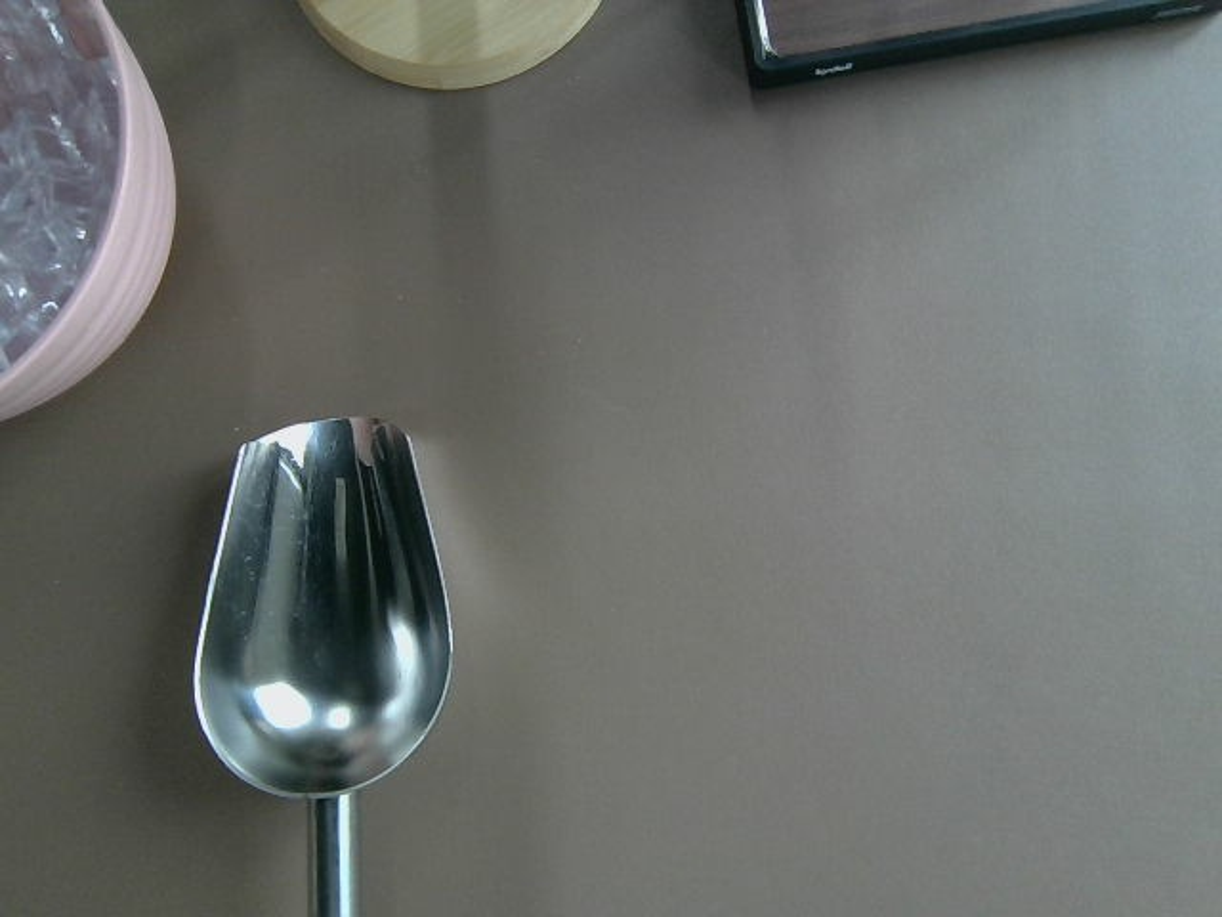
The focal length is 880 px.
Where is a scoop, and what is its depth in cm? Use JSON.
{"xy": [327, 633], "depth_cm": 34.2}
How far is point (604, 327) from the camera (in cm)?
37.3
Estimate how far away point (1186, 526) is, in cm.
36.0
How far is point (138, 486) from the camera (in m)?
0.374
